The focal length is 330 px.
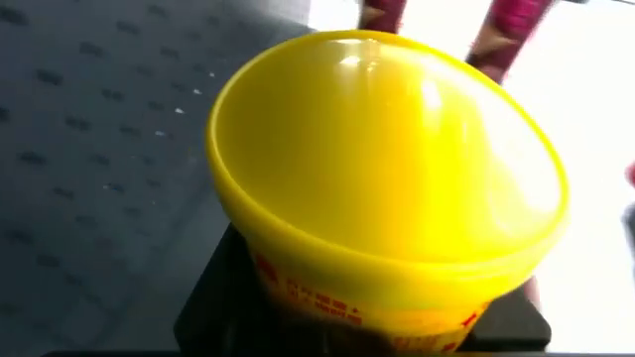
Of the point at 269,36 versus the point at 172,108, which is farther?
the point at 269,36

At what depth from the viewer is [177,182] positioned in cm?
27.7

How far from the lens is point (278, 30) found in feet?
1.349

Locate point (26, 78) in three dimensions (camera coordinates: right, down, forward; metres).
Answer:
(-0.127, -0.047, 0.142)

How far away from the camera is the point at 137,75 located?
205 millimetres

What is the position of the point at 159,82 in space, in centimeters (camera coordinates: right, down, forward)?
(-11.0, -7.3, 22.6)

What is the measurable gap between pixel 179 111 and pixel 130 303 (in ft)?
0.493

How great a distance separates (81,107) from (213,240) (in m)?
0.144

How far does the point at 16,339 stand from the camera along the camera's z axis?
16.7cm

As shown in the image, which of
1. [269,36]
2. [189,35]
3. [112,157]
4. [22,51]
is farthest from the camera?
[269,36]

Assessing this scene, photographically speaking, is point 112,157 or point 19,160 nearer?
point 19,160

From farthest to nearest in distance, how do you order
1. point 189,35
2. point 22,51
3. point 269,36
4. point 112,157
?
point 269,36
point 189,35
point 112,157
point 22,51

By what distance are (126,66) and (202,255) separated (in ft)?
0.496

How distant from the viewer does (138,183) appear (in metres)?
0.231

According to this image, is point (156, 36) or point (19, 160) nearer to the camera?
point (19, 160)

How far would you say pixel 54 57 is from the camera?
0.151 meters

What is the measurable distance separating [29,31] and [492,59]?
409mm

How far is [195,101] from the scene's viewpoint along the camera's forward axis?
27.6 cm

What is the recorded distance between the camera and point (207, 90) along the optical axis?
291 mm

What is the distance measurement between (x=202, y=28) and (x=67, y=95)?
0.436 feet

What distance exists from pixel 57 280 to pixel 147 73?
0.135 metres

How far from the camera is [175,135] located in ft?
0.850

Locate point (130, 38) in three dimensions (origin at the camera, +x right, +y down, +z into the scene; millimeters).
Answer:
(-111, -88, 192)
